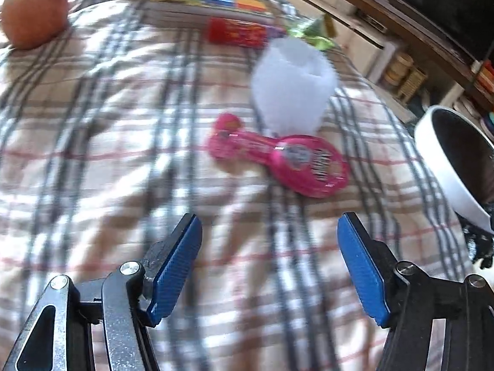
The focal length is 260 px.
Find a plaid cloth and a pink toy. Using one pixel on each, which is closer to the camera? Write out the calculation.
Plaid cloth: pixel (72, 155), depth: about 14.5 cm
Pink toy: pixel (306, 164), depth: about 18.0 cm
Comparison: 14.5 < 18.0
Closer: plaid cloth
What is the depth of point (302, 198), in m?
0.186
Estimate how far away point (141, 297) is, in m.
0.066
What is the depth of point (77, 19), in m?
0.234
